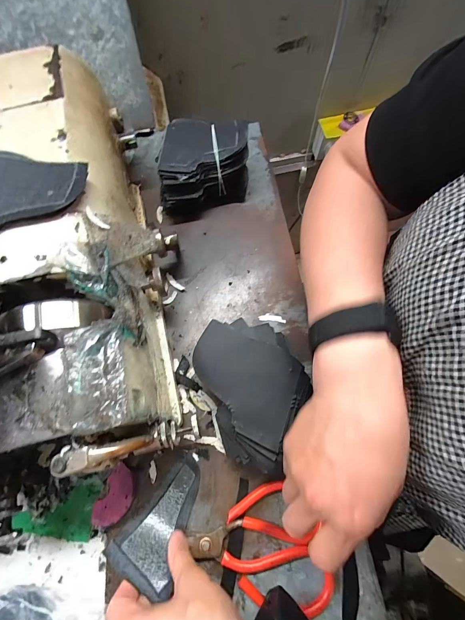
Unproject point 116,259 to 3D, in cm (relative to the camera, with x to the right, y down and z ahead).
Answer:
(-10.6, -4.6, 25.4)

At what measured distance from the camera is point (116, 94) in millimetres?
453

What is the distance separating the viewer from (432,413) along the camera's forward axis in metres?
0.175

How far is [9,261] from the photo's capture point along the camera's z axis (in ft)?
0.756

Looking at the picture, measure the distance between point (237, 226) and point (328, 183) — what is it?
0.174 metres

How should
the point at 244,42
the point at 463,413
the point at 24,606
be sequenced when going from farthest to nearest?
the point at 244,42 > the point at 24,606 > the point at 463,413

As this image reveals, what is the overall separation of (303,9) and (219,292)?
66.2 centimetres

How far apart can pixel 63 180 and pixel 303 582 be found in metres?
0.435

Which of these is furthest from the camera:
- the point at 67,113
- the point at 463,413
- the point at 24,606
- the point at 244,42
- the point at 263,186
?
the point at 244,42

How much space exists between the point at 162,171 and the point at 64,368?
0.280 metres

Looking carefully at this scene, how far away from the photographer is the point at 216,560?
259 millimetres

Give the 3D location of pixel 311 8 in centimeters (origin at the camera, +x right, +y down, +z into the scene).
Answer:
(16.3, -62.3, 60.4)

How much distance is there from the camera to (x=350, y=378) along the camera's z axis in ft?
0.580

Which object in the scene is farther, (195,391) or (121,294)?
(195,391)

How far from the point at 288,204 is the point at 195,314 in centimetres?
71.5

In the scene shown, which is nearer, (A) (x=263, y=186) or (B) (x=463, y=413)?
(B) (x=463, y=413)

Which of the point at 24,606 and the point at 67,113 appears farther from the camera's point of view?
the point at 67,113

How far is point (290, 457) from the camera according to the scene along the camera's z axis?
19.6 centimetres

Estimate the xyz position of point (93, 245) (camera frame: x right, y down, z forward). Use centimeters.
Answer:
(-12.4, -5.6, 24.8)

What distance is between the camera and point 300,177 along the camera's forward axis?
83.6cm

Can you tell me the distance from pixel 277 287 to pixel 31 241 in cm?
27.1

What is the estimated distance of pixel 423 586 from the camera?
2.274 ft

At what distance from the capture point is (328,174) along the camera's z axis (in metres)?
0.257
